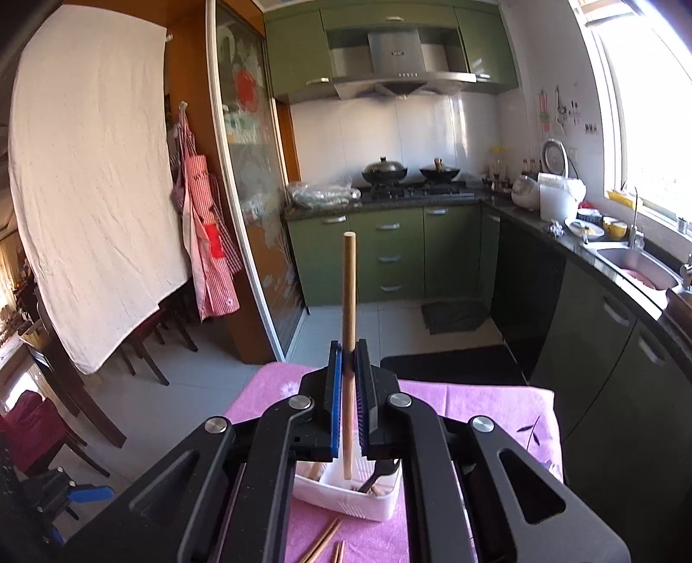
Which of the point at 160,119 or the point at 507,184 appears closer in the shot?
the point at 160,119

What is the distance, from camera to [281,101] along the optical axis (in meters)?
1.617

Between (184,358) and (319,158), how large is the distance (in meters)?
1.888

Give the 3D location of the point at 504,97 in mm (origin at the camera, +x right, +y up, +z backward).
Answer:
(1287, 1507, -1442)

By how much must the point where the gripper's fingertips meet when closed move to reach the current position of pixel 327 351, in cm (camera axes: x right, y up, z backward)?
(-10.3, -37.6, -152.9)

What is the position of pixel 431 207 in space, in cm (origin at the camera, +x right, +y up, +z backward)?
(55.4, 49.0, -156.3)

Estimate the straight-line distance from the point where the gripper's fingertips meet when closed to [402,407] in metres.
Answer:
0.057

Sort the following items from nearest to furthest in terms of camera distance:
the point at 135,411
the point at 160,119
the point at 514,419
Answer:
the point at 514,419, the point at 160,119, the point at 135,411

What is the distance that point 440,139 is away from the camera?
1.813 metres

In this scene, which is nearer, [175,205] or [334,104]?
[175,205]

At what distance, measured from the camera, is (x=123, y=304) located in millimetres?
742

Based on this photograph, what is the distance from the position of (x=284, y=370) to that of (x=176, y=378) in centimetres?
149.7

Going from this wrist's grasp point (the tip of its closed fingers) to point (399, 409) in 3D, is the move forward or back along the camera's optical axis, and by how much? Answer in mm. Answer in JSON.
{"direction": "back", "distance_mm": 55}

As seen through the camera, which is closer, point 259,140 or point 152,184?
point 152,184

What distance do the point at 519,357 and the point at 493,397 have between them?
3.426ft

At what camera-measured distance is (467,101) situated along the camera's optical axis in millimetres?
1633

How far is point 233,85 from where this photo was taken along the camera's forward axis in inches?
39.33

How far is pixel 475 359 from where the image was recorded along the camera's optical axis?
1.358 meters

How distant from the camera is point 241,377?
1514 mm

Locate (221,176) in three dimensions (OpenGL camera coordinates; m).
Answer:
(-0.552, 0.495, -1.040)

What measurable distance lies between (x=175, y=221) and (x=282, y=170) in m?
0.914

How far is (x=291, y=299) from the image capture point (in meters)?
1.776

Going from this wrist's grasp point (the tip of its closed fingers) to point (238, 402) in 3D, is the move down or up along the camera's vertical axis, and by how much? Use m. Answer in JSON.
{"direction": "down", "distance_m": 0.196}

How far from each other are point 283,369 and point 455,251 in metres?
1.493

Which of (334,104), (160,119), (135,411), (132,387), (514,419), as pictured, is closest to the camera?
(514,419)

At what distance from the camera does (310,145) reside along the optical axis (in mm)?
1928

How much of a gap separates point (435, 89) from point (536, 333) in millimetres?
1785
